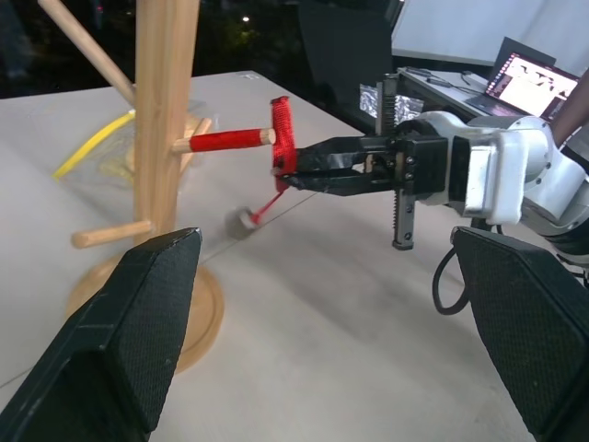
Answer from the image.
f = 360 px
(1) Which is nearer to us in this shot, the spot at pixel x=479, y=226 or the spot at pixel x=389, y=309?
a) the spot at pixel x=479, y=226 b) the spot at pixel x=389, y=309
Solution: a
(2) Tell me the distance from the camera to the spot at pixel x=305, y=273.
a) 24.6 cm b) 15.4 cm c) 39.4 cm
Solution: c
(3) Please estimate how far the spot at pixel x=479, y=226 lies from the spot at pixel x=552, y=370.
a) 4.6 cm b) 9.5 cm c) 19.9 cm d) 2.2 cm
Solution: c
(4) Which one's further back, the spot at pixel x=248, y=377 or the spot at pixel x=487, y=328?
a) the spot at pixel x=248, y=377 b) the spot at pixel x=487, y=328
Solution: a
